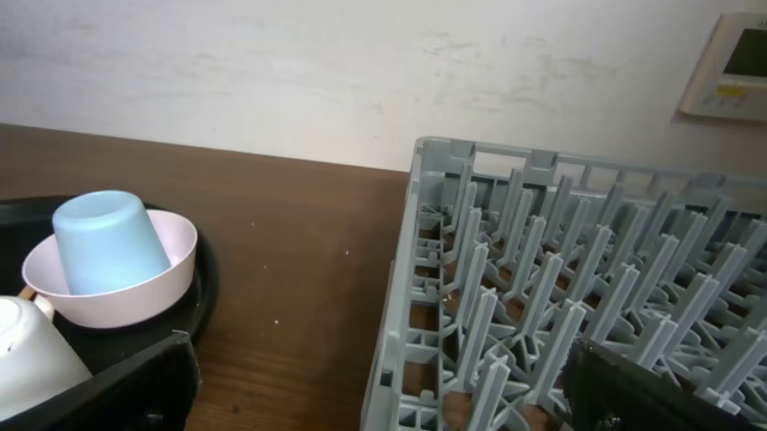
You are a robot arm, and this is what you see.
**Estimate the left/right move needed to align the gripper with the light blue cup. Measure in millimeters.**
Left 198 mm

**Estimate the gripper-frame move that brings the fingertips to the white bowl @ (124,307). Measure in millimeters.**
Left 189 mm, down 109 mm and forward 156 mm

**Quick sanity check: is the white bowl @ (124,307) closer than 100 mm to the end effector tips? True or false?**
False

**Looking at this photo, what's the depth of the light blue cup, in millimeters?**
282 mm

